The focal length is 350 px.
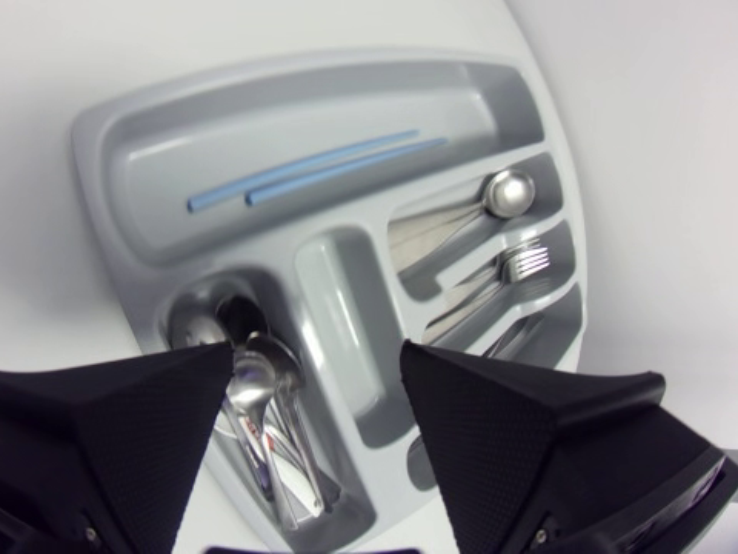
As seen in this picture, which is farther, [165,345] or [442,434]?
[165,345]

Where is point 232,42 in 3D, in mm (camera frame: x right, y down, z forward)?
(-80, -146, 169)

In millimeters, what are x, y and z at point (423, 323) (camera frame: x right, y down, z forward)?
(30, 26, 191)

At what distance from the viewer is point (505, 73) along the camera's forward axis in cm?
26.6

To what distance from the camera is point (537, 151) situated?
265mm

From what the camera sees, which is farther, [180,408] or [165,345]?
[165,345]

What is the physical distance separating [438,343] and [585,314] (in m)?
0.197

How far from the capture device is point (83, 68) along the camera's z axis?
0.117 metres

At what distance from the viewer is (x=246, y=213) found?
17.5 cm

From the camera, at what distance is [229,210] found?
17.0cm

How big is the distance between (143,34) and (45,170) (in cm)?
9.9

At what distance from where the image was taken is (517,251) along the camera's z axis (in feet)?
1.019

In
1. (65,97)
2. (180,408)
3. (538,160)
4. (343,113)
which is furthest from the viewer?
(538,160)

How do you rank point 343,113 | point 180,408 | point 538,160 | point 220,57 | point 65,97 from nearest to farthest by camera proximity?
point 180,408 < point 65,97 < point 220,57 < point 343,113 < point 538,160

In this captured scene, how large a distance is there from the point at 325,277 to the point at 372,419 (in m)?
0.092

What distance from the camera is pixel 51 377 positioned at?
41mm

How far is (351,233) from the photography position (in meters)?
0.174

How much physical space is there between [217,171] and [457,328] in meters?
0.207

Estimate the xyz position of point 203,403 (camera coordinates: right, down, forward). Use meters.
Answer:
(-0.046, 0.037, 0.087)

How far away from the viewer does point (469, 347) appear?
10.00 inches

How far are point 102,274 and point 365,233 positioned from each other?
13.3 centimetres

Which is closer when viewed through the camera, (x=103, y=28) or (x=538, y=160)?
(x=103, y=28)

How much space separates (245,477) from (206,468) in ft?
0.086
